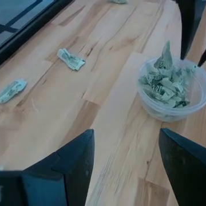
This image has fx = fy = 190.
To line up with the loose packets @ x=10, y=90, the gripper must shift left.
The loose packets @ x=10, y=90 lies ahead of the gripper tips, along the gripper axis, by 20.4 cm.
